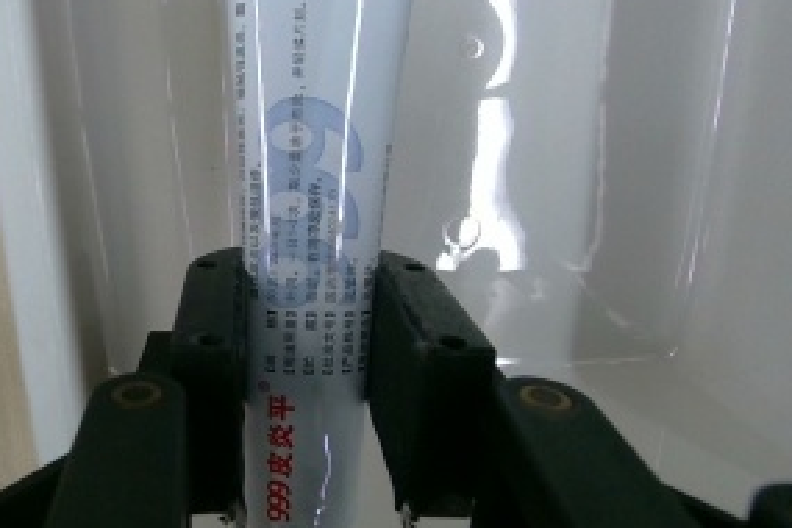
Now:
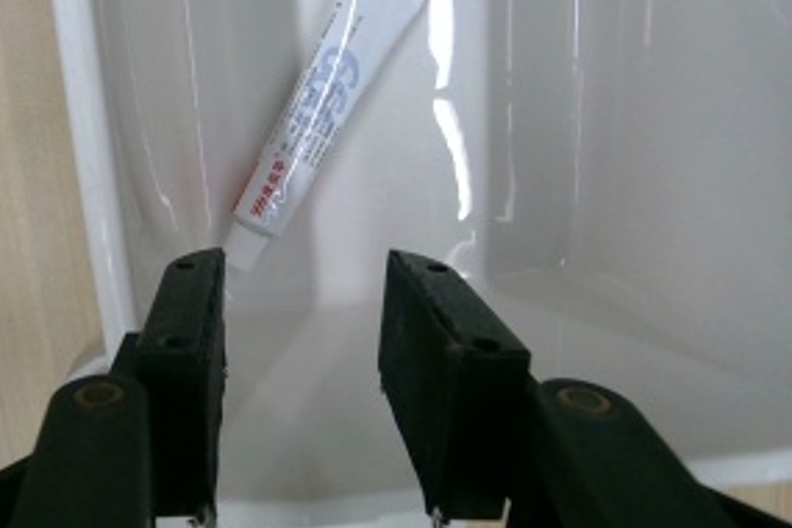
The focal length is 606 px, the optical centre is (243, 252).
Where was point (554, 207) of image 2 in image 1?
[643, 260]
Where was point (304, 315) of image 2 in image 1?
hidden
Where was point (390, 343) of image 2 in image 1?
on the gripper
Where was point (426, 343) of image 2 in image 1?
on the gripper
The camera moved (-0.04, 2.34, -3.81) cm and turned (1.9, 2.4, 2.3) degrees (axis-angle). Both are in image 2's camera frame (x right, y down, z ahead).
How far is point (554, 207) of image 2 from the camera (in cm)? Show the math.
Match in image 1: (643, 260)
Lens distortion: small
Corrected for the turn = (643, 260) rotated by (-1.9, -2.4, -2.3) degrees = (608, 264)
Shift in y = 264 - 207 = 57 px
Pixels from centre = 264 - 252 = 12 px
Depth = (focal length · move down - pixels from centre · move ahead) / shift = (606 · 2.34 - 12 · (-3.81)) / 57 = (1418.04 - (-45.72)) / 57 = 1463.76 / 57 = 25.7 cm
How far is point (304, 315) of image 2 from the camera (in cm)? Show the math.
Match in image 1: hidden, so can't triangulate
Depth by eye ≈ 24.8 cm
